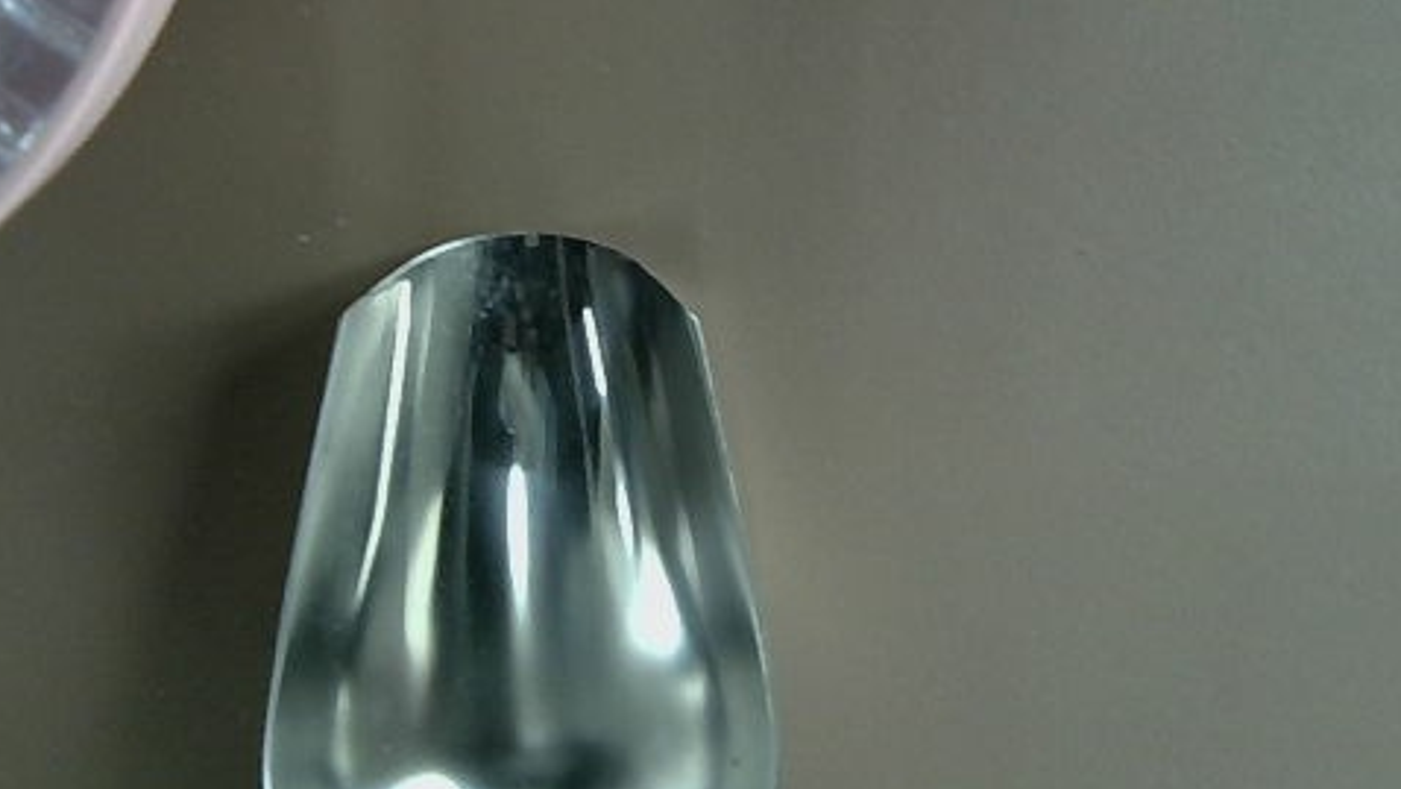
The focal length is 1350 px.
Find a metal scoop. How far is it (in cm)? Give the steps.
Location: (523, 740)
Endpoints: (285, 596), (751, 596)
Size in the image = 751 - 285 = 466 px
Real size ≈ 9.3 cm
Distance from the camera = focal length * real size / size in the image = 1350 * 9.3 / 466 = 26.9 cm
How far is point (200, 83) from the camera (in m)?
0.282
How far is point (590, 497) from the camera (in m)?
0.272
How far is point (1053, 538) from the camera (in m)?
0.293
